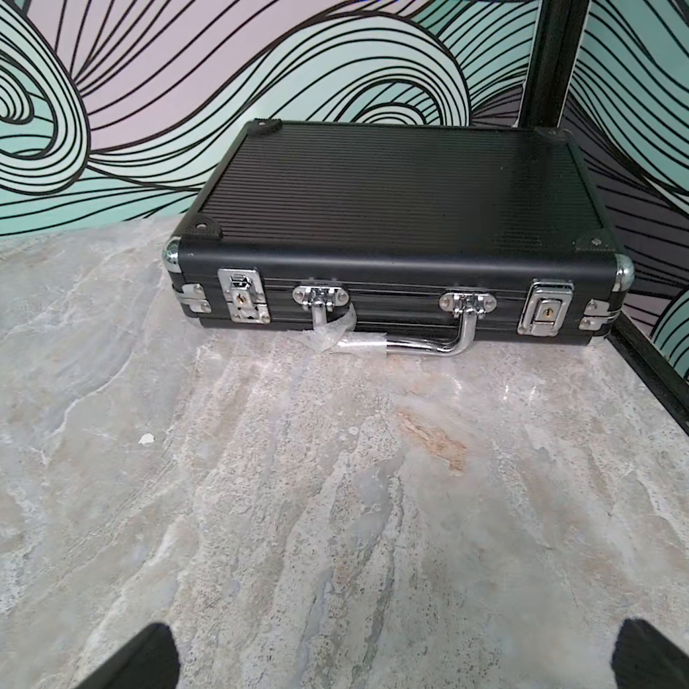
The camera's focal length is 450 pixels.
Input: Find the gripper displacement, left-right and up-down in the camera view, that aligns it with the black case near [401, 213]. Report lengths in centimetres. No need to be exact. Spell it out.
Output: Right one centimetre, up five centimetres.
Input: If the end effector travels 21 centimetres straight along where it's pointed, does it stop short of the black case?
Output: Yes.
